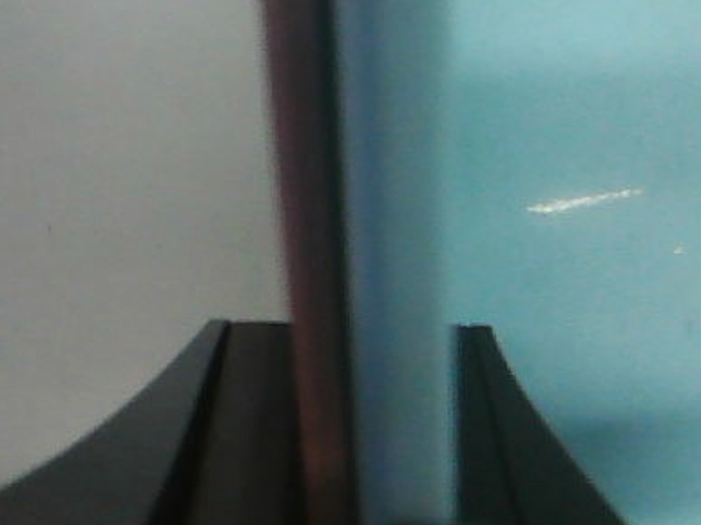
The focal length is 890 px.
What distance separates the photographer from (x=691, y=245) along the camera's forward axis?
0.599 feet

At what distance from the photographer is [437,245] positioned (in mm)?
176

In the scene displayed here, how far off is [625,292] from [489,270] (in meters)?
0.029

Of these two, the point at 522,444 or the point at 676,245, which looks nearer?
the point at 522,444

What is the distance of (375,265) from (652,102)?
6.3cm

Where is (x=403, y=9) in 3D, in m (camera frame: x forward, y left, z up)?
(0.149, -0.009, 0.043)

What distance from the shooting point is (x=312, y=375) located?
99mm

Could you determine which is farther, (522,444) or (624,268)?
(624,268)

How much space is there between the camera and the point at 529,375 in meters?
0.192

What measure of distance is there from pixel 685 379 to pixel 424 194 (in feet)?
0.226

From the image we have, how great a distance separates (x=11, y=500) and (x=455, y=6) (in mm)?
122

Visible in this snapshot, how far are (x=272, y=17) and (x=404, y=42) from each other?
0.060 metres

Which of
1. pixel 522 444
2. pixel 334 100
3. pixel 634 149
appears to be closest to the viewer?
pixel 522 444

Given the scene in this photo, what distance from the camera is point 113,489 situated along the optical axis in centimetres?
7.6

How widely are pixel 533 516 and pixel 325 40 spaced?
97mm

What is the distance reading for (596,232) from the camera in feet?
0.596

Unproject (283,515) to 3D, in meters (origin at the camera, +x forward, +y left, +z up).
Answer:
(0.082, 0.006, -0.022)

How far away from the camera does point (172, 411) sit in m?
0.093

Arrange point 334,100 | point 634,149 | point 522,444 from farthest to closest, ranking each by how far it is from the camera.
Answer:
point 634,149
point 334,100
point 522,444

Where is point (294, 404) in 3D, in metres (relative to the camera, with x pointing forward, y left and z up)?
(0.098, 0.006, -0.015)

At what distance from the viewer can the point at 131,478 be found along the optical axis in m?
0.079

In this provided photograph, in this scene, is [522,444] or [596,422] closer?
[522,444]

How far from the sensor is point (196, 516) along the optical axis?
0.082m
